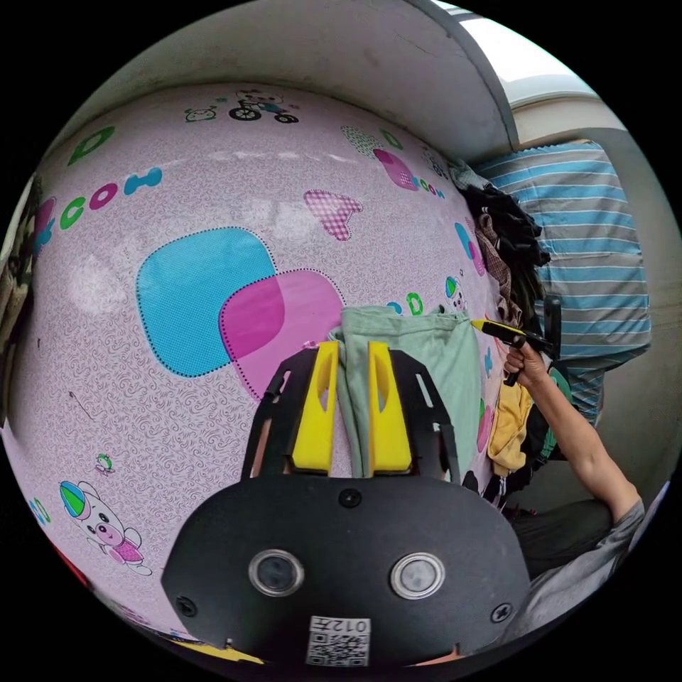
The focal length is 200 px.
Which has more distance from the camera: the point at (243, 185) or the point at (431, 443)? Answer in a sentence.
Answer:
Of the point at (431, 443) and the point at (243, 185), the one sitting further away is the point at (243, 185).
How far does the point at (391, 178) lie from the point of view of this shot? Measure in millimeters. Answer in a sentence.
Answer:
The camera is separated from the point at (391, 178) by 354 millimetres.
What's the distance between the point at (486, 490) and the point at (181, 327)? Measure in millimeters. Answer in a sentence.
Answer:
The distance from the point at (486, 490) to the point at (181, 327) is 1074 millimetres.
